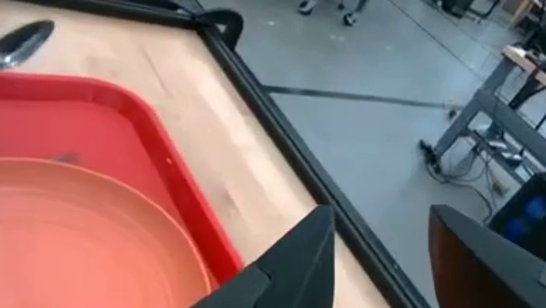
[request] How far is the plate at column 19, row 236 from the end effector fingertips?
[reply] Approx. 34.2cm.
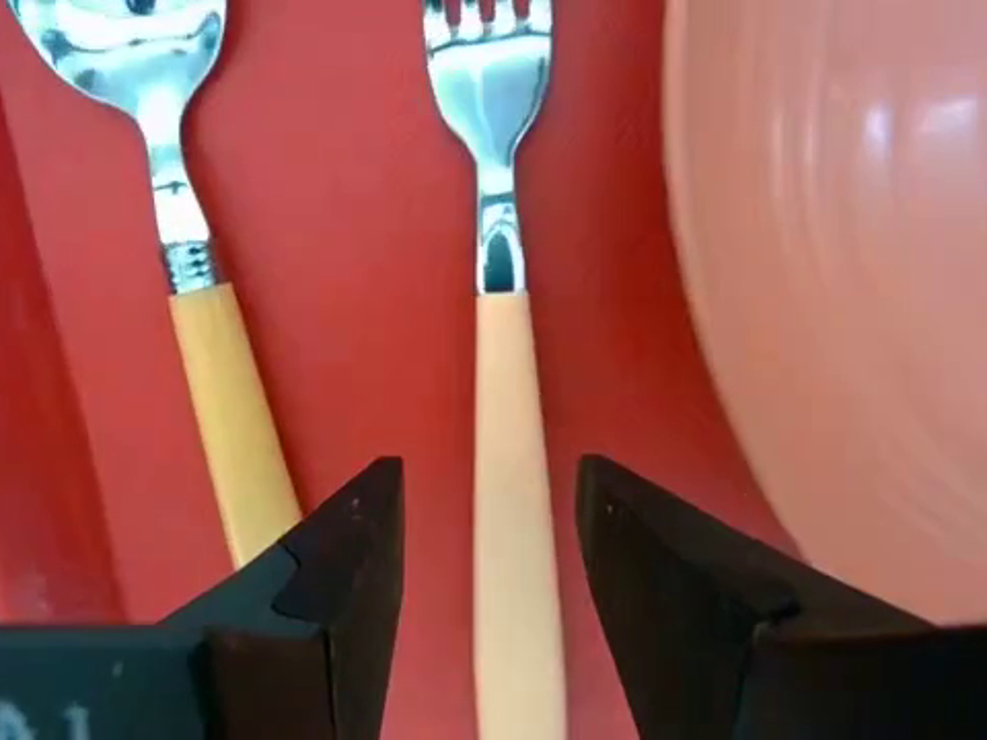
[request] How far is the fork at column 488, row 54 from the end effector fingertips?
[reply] Approx. 8.7cm.
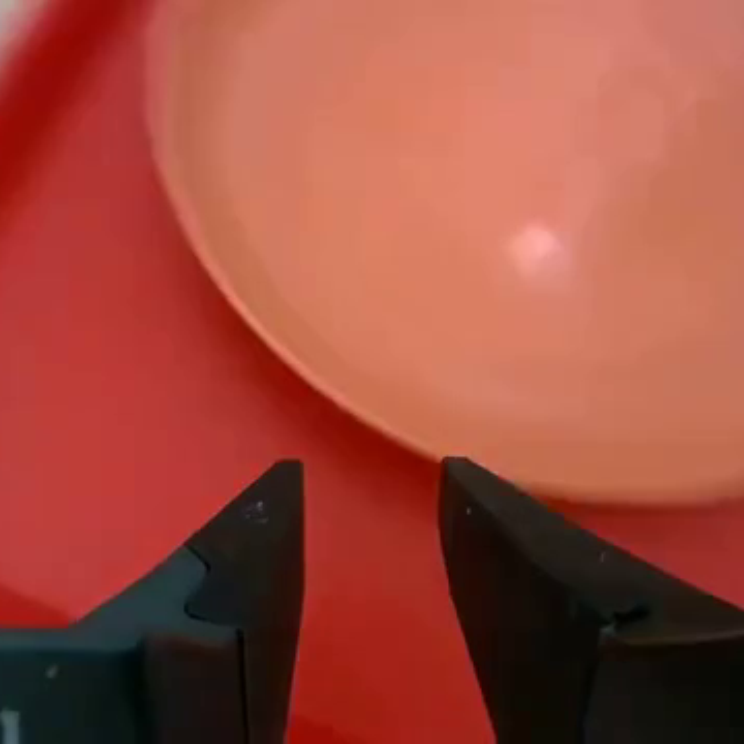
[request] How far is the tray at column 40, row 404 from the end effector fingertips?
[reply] Approx. 13.1cm.
